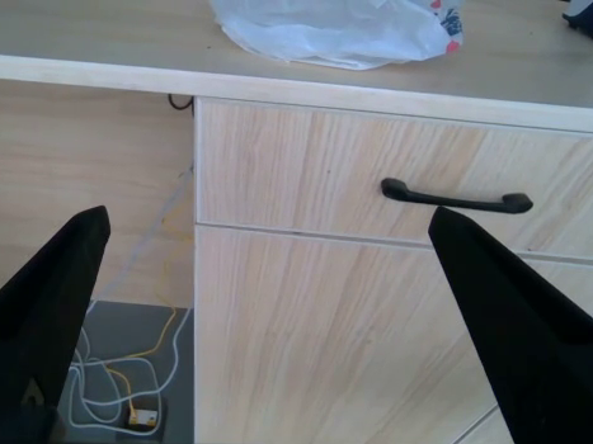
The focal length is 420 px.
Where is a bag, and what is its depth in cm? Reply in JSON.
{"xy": [346, 33], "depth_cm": 31.1}
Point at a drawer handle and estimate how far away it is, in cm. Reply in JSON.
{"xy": [514, 204], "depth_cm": 35.7}
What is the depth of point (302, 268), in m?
0.435
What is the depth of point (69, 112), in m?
0.865
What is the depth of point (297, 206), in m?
0.379
